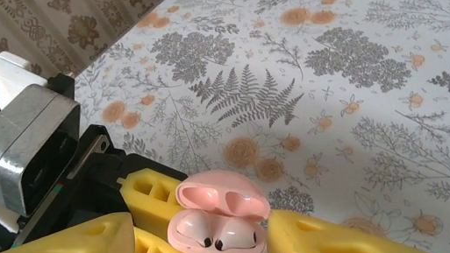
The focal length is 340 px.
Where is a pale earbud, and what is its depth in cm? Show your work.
Position in the image: (238, 235)
Opposite edges: (220, 234), (254, 231)
Size in the image = √((254 - 220)² + (234 - 231)²) = 34 px
Actual size ≈ 1.6 cm
Distance = focal length · actual size / size in the image = 340 · 1.6 / 34 = 16.0 cm
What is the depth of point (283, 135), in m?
0.386
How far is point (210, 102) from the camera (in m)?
0.458
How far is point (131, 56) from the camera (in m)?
0.593
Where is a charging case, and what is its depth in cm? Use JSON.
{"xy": [224, 193], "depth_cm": 16.4}
